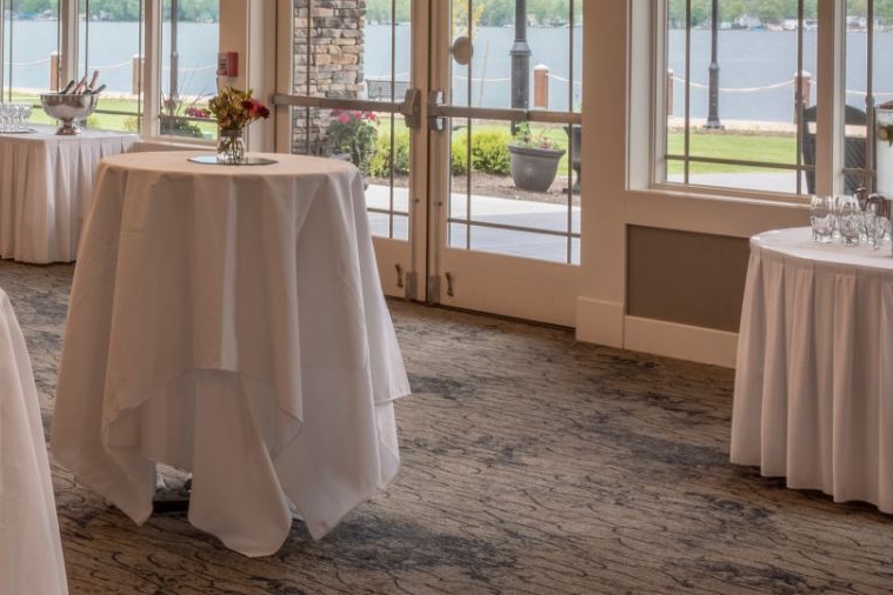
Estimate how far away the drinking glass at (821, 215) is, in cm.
472.7
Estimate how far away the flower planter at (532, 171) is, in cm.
713.7
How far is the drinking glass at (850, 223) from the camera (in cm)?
464.1
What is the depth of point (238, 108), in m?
4.613
